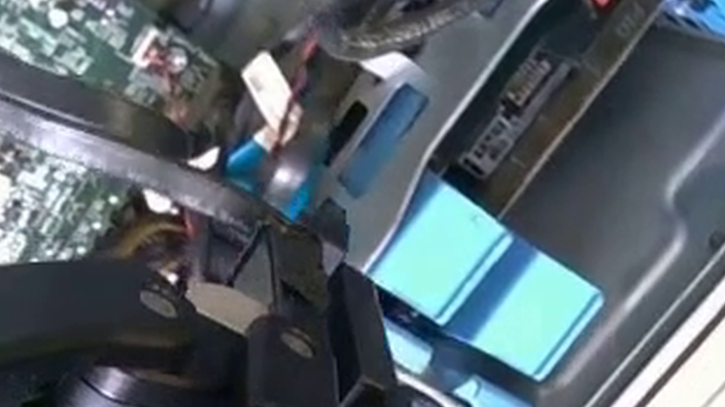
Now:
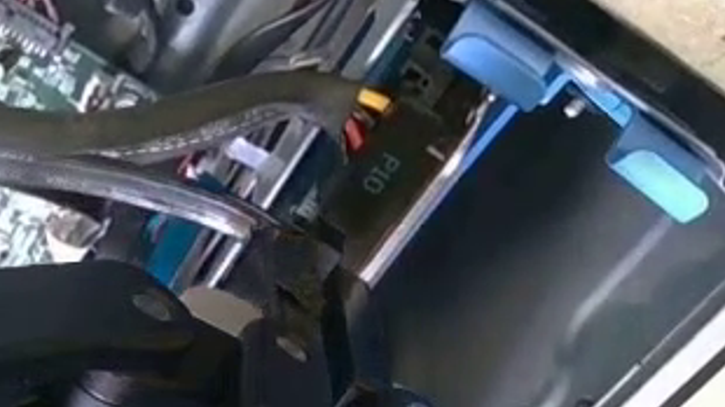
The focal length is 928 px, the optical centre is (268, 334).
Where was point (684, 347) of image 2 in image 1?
out of view
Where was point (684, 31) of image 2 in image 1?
out of view
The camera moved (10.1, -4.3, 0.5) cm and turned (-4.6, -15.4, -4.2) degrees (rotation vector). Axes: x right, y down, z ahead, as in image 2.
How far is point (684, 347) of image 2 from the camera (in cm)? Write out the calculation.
Match in image 1: out of view, so can't triangulate
Estimated depth: about 15.0 cm
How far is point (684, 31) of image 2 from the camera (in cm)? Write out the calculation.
Match in image 1: out of view, so can't triangulate
Estimated depth: about 12.3 cm
